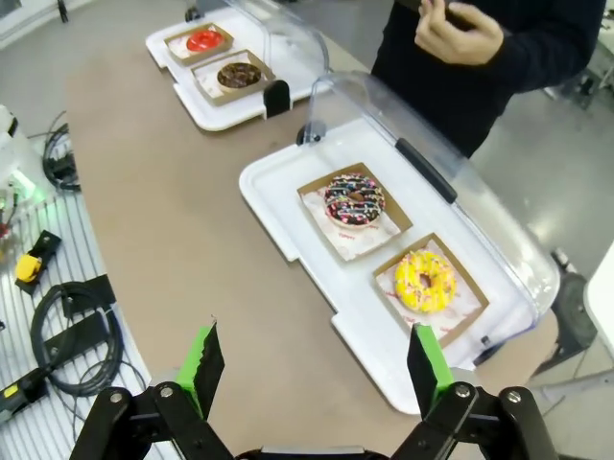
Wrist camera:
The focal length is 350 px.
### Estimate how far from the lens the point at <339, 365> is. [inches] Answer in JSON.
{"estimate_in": 17.6}

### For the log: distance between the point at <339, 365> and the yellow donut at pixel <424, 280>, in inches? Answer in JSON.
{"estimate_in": 6.8}

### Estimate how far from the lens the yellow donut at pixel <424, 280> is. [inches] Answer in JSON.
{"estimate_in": 19.0}

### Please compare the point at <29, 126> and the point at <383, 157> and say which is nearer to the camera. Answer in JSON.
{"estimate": "point at <383, 157>"}

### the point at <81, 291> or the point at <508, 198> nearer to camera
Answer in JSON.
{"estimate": "point at <81, 291>"}

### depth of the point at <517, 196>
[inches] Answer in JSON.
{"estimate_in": 71.4}

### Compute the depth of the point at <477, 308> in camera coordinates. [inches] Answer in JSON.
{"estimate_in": 18.7}

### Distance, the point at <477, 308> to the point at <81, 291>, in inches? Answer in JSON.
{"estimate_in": 28.2}

